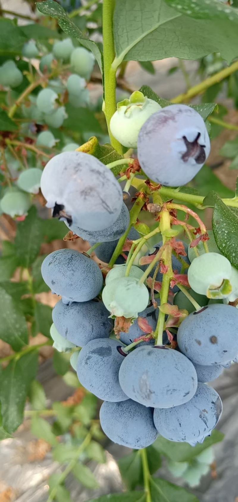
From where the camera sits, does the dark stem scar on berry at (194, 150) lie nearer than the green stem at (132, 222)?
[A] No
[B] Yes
B
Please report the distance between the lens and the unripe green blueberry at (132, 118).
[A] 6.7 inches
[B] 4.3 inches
B
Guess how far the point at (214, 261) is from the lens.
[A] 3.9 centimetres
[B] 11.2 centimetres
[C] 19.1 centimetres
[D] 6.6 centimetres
B
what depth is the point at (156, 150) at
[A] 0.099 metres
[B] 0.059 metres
A
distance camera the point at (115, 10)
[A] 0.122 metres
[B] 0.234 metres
A
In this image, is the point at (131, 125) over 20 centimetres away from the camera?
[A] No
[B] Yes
A
